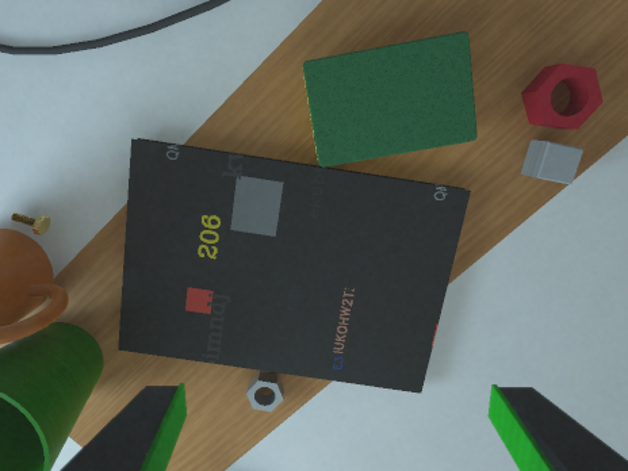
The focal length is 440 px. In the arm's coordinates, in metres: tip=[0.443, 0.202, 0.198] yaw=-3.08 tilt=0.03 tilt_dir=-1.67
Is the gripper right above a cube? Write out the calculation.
Cube: at (551, 161)
Where the gripper would land: (314, 203)
Offset right in the image ≈ 0.155 m
Offset up in the image ≈ 0.030 m
Image right, in the arm's axes = (cos(yaw), sin(yaw)) = (cos(-3.08), sin(-3.08)) = (-0.998, -0.062)
Image up, in the arm's axes = (-sin(yaw), cos(yaw)) = (0.062, -0.998)
Move = offset right × image right + offset up × image up = 0.155 × (-0.998, -0.062) + 0.030 × (0.062, -0.998) = (-0.153, -0.040) m
Target = tip + move = (0.443, 0.202) + (-0.153, -0.040) = (0.290, 0.162) m
Length of the move = √((-0.153)² + (-0.040)²) = 0.158 m
Lined up (within 0.02 m)? 0.158 ≥ 0.02, so no
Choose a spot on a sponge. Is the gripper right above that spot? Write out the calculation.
Sponge: at (391, 99)
Where the gripper would land: (314, 203)
Offset right in the image ≈ 0.047 m
Offset up in the image ≈ 0.069 m
Image right, in the arm's axes = (cos(yaw), sin(yaw)) = (cos(-3.08), sin(-3.08)) = (-0.998, -0.062)
Image up, in the arm's axes = (-sin(yaw), cos(yaw)) = (0.062, -0.998)
Move = offset right × image right + offset up × image up = 0.047 × (-0.998, -0.062) + 0.069 × (0.062, -0.998) = (-0.043, -0.072) m
Target = tip + move = (0.443, 0.202) + (-0.043, -0.072) = (0.400, 0.130) m
Length of the move = √((-0.043)² + (-0.072)²) = 0.084 m
Lined up (within 0.02 m)? 0.084 ≥ 0.02, so no
